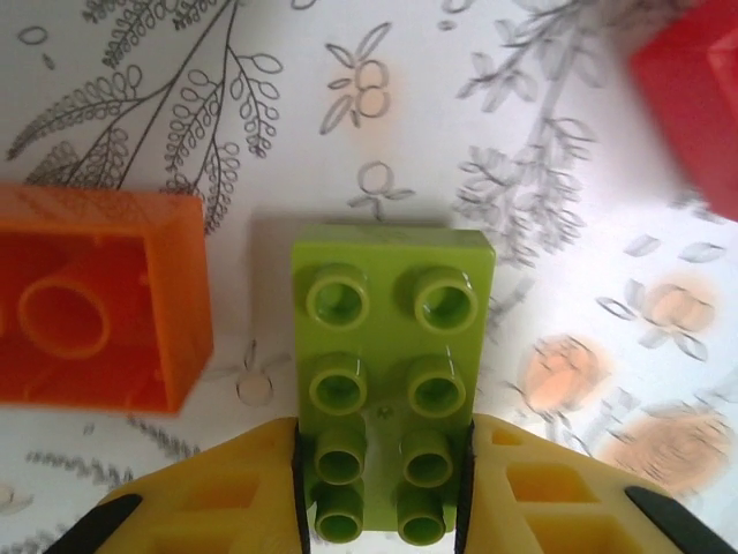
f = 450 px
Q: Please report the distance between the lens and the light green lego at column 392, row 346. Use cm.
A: 7.5 cm
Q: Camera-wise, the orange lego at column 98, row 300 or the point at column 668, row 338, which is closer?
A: the orange lego at column 98, row 300
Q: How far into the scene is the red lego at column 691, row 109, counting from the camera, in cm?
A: 6.3 cm
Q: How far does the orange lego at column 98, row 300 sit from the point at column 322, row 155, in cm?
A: 4.2 cm
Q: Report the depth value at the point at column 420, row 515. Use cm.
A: 8.6 cm
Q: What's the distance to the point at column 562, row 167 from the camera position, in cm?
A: 7.9 cm
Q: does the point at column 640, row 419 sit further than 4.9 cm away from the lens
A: yes
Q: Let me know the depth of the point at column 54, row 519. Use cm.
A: 11.3 cm
